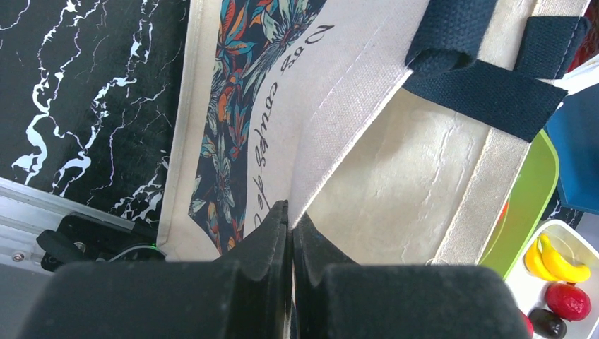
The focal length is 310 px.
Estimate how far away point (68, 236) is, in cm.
34.1
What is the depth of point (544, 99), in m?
0.181
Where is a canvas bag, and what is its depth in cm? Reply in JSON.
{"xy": [333, 93], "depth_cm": 12.5}
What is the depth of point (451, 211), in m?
0.219
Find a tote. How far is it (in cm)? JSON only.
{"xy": [304, 130], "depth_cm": 13.5}
